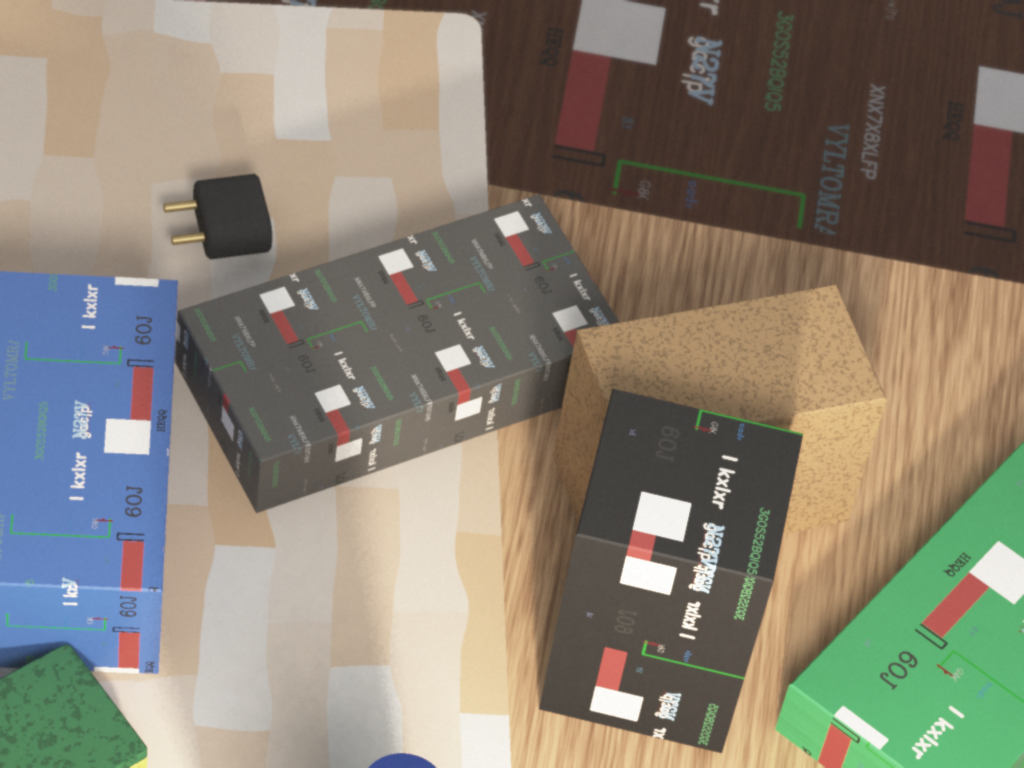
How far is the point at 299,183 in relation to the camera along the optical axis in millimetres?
1597

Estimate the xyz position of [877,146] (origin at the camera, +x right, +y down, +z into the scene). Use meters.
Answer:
(0.286, -0.186, 2.715)

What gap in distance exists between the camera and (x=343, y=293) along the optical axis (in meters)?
1.511

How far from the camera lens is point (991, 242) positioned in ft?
8.754

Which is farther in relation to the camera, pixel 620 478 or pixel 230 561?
pixel 230 561

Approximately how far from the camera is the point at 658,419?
1.375 metres

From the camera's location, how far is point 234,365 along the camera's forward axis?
58.34 inches

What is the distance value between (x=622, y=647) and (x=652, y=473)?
0.079m

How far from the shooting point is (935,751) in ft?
4.616

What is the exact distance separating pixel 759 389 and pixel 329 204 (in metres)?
0.255

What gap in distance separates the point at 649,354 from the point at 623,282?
0.143 m

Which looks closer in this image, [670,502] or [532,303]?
[670,502]

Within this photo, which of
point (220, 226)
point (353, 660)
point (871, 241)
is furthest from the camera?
point (871, 241)

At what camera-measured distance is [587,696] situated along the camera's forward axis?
1426mm

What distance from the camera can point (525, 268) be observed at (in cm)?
153.0

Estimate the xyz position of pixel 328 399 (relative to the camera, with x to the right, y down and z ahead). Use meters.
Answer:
(-0.078, 0.007, 1.476)

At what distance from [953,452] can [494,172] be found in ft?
3.767
